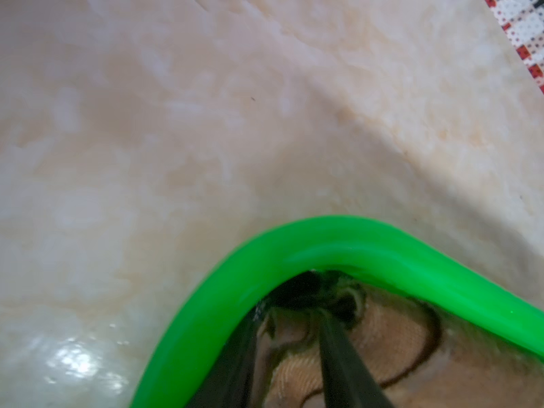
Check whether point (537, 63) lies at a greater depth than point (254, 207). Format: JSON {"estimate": true}
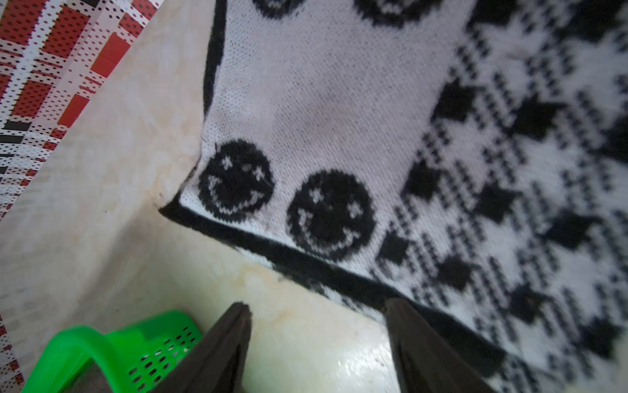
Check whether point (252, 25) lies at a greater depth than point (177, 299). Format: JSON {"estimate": false}
